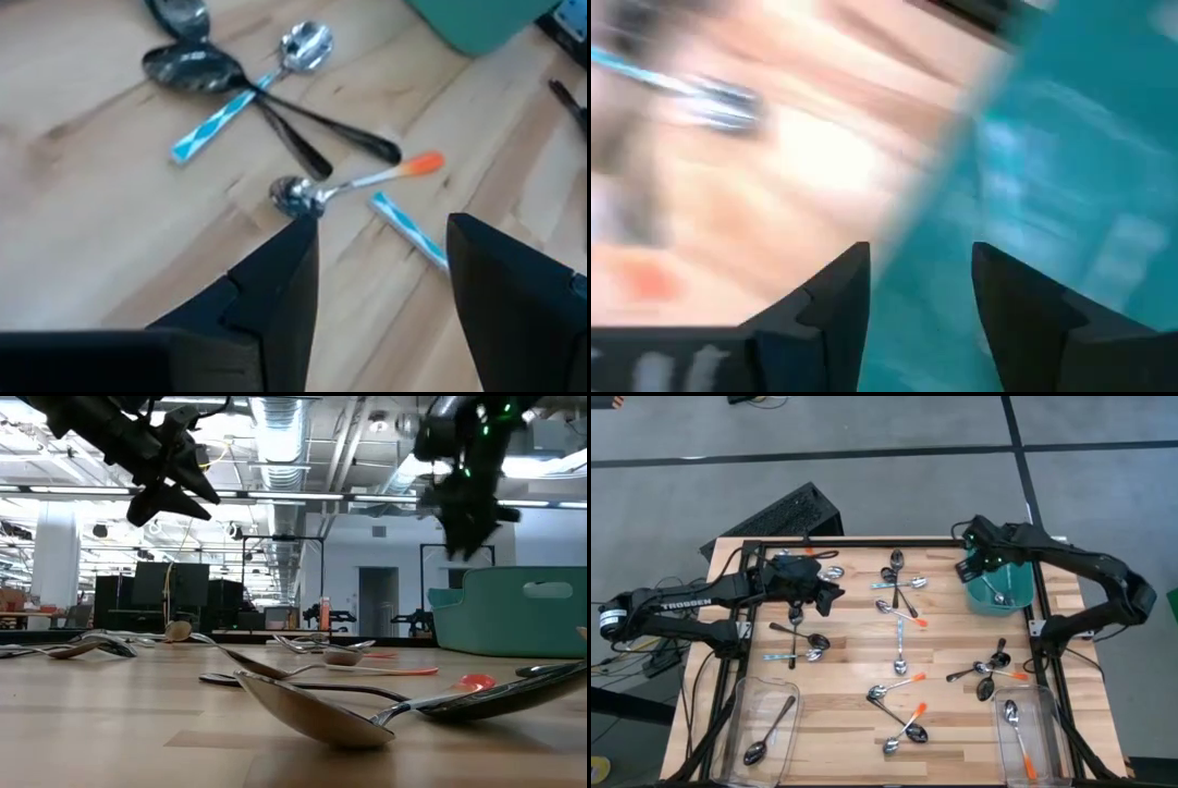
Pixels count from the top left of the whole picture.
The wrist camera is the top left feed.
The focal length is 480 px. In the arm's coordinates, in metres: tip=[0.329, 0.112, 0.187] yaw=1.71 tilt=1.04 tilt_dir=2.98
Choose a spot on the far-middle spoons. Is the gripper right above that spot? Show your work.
Far-middle spoons: at (245, 99)
Going straight down, the gripper lands at: (197, 382)
Offset right in the image: about -0.001 m
Offset up in the image: about 0.182 m
Image right, in the arm's axes = (cos(yaw), sin(yaw)) = (cos(1.71), sin(1.71)) = (-0.139, 0.990)
Image up, in the arm's axes = (-sin(yaw), cos(yaw)) = (-0.990, -0.139)
Move = offset right * image right + offset up * image up = -0.001 * (-0.139, 0.990) + 0.182 * (-0.990, -0.139) = (-0.180, -0.026) m
Goal = tip + move = (0.329, 0.112) + (-0.180, -0.026) = (0.149, 0.086) m
Distance to move = sqrt((-0.180)^2 + (-0.026)^2) = 0.182 m
Lined up (within 0.02 m)? 0.182 >= 0.02, so no
